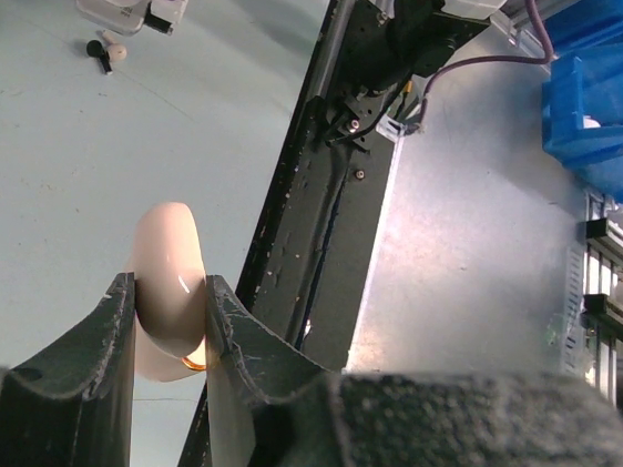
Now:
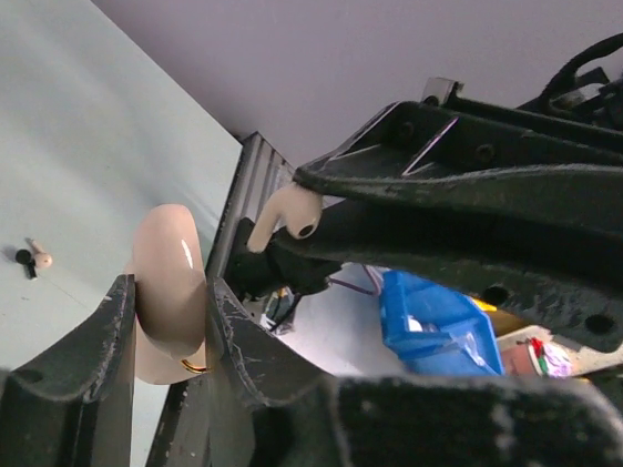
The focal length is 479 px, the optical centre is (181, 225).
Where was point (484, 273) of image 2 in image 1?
moved
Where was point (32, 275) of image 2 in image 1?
[107, 70]
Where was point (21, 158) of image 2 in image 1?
out of view
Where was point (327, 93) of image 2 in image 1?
out of view
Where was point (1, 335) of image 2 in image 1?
[80, 132]
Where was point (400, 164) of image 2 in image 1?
out of view
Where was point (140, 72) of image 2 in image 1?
out of view
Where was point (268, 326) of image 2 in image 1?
[389, 129]
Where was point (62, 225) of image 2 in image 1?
[136, 14]
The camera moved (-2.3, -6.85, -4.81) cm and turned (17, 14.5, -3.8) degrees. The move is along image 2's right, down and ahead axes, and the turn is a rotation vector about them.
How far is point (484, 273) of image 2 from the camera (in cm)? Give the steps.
In image 1: it moved, so can't triangulate
Estimated depth ≈ 16.6 cm
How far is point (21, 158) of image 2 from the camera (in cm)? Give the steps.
In image 1: out of view, so can't triangulate
Estimated depth ≈ 51.6 cm
